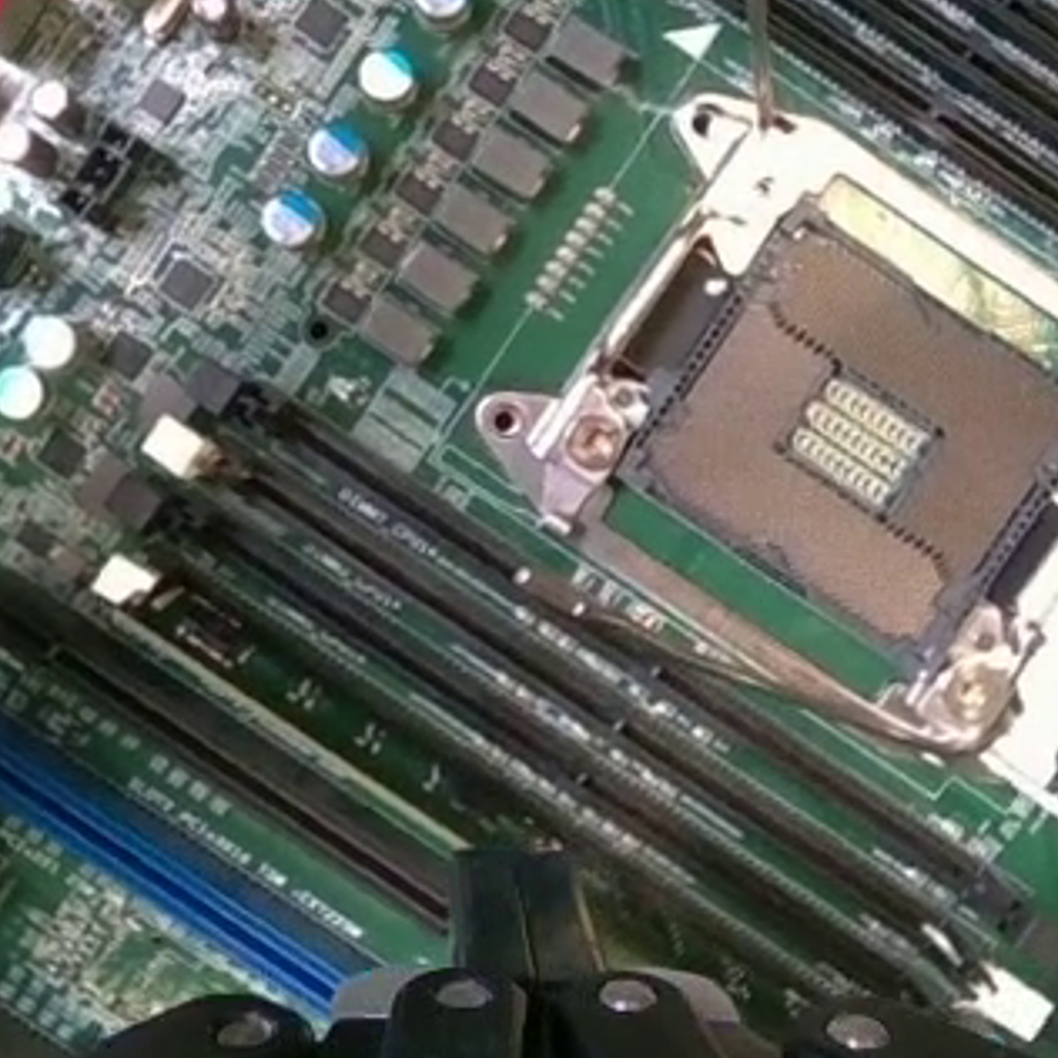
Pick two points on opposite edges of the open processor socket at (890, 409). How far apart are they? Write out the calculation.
True span ~ 7.8 cm
Edges: (728, 650), (1005, 239)
Span in the image = sqrt((1005 - 728)**2 + (650 - 239)**2) = 496 px
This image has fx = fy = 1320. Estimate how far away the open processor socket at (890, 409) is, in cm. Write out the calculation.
Distance = focal length * true span / span in the image = 1320 * 7.8 / 496 = 20.8 cm
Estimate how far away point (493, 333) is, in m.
0.209
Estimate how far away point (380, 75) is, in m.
0.200
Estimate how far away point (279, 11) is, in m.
0.209
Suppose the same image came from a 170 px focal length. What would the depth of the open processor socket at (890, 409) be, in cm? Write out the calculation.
Distance = focal length * true span / span in the image = 170 * 7.8 / 496 = 2.7 cm
